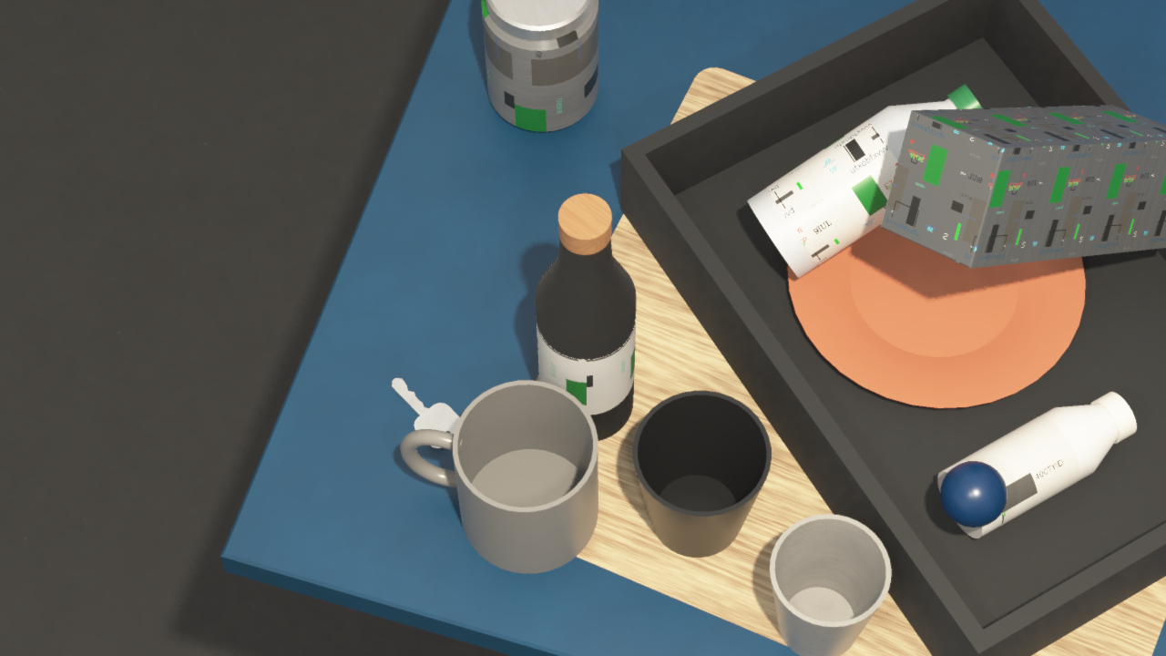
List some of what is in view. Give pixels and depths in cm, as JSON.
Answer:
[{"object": "bottle", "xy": [1051, 453], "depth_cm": 144.6}]

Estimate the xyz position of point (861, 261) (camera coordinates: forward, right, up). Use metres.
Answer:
(1.559, 0.184, 0.044)

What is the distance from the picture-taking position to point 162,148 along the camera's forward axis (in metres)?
2.734

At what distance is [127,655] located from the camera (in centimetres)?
244.1

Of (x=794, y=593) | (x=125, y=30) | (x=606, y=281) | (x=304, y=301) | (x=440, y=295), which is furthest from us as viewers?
(x=125, y=30)

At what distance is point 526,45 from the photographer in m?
1.525

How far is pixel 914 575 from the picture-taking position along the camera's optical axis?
139.5 centimetres

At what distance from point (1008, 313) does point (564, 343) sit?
326 mm

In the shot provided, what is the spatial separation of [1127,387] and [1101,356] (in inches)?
1.05

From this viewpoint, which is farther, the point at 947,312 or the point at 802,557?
the point at 947,312

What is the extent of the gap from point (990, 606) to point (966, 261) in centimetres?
22.7

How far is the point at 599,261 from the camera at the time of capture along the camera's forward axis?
1.336 meters

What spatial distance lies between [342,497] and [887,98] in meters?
0.468

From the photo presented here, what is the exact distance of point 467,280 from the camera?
1563 millimetres

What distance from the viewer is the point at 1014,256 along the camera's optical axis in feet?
4.564

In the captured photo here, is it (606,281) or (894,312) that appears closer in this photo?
(606,281)

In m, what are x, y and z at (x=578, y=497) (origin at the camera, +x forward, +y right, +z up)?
(1.394, -0.002, -0.100)

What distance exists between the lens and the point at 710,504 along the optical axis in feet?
4.856
